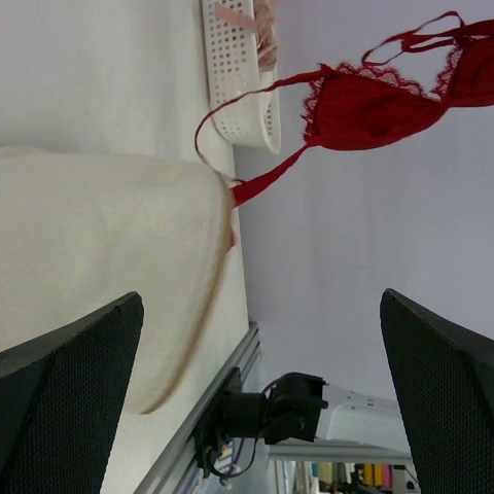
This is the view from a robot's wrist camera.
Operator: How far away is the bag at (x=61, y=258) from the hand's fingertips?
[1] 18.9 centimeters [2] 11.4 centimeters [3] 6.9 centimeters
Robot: [2] 11.4 centimeters
